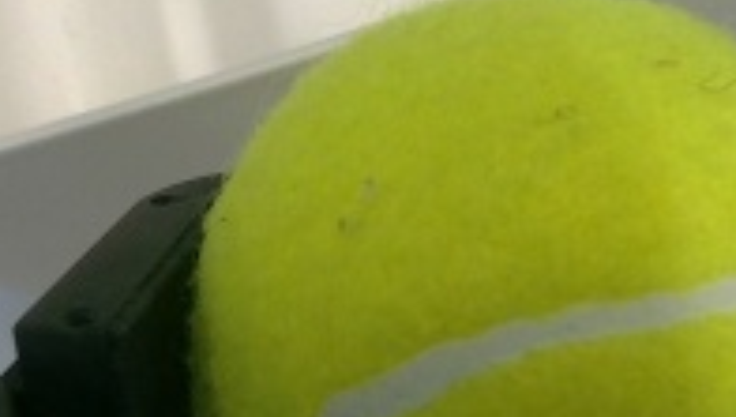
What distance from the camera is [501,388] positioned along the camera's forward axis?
0.204 ft

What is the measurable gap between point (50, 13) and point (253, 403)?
0.243 m

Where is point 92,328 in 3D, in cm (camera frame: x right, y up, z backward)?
(-2.4, -1.1, -7.3)

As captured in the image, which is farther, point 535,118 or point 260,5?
point 260,5

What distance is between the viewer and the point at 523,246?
64 mm

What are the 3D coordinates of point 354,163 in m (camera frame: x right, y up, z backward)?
(-0.001, 0.004, -0.073)

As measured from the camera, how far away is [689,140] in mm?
67

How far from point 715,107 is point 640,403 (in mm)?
28

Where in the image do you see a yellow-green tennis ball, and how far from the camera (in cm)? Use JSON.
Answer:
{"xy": [546, 339], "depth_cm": 6.2}

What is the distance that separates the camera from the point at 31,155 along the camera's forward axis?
11.4 centimetres

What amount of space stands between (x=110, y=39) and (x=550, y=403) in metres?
0.251

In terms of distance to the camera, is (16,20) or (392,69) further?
(16,20)

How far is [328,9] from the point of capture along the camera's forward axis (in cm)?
27.6

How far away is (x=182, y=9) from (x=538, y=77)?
0.230 m

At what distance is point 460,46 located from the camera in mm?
76

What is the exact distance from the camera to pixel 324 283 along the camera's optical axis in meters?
0.070

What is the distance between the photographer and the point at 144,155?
11.0 cm
